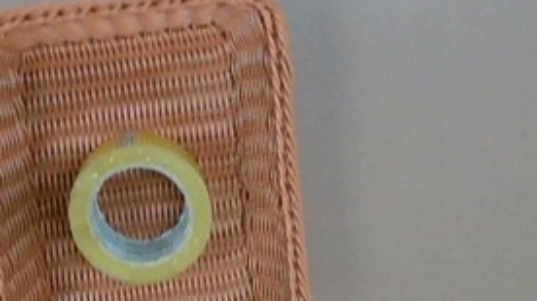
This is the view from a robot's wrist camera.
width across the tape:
10.8 centimeters
